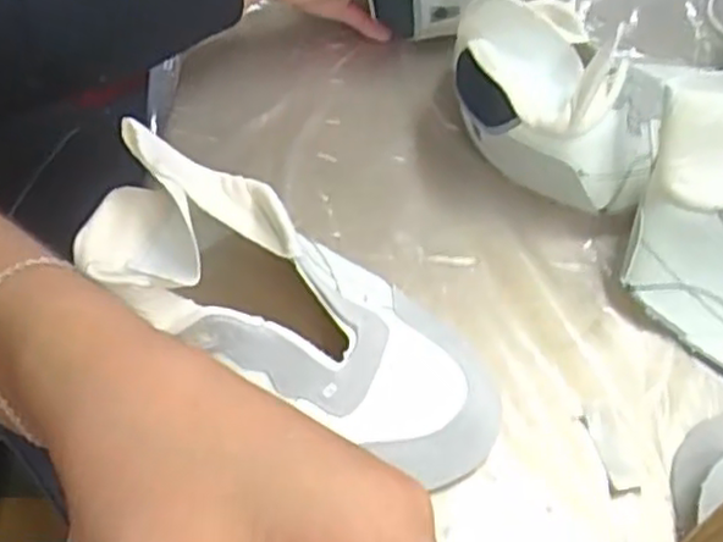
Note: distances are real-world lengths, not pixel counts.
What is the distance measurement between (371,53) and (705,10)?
30.4 centimetres

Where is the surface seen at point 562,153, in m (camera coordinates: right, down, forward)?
(0.126, -0.074, 0.527)

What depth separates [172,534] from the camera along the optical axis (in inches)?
6.17

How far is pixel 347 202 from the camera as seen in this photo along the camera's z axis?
57.3cm

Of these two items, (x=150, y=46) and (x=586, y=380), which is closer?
(x=586, y=380)

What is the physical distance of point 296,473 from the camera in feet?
0.534

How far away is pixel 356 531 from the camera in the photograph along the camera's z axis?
15.6 cm

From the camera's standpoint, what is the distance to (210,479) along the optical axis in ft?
0.531

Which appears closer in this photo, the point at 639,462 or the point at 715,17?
the point at 639,462

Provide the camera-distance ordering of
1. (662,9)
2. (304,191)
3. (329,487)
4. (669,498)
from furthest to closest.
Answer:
1. (662,9)
2. (304,191)
3. (669,498)
4. (329,487)

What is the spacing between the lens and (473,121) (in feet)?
1.817

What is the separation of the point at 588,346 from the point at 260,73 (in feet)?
1.089

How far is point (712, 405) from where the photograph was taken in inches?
18.70

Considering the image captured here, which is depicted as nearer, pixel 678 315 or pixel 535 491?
pixel 535 491

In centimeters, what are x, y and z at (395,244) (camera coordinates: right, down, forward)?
(2.2, -1.7, 53.9)

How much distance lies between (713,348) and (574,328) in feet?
0.264

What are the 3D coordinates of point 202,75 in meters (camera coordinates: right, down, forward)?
(-0.125, -0.153, 0.654)

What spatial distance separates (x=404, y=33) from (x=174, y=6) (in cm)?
19.5

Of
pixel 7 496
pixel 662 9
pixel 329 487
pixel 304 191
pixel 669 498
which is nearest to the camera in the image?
pixel 329 487

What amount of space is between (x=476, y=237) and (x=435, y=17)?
0.193 m

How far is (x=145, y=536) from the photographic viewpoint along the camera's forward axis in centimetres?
15.7

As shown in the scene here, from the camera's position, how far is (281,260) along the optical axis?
0.447 m

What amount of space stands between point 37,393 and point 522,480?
314 mm
